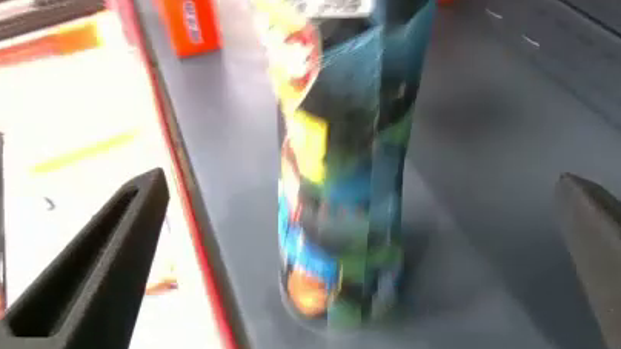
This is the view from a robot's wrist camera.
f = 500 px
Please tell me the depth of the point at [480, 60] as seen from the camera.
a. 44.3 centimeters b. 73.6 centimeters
a
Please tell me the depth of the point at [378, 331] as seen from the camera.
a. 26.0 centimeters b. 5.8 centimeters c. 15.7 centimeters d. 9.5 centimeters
a
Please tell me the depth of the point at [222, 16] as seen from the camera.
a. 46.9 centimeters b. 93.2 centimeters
a
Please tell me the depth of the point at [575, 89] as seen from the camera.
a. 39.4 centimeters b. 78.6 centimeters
a
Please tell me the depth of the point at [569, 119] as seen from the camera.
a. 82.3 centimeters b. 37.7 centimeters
b
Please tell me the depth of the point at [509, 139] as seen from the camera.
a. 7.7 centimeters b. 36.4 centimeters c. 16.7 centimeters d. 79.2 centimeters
b
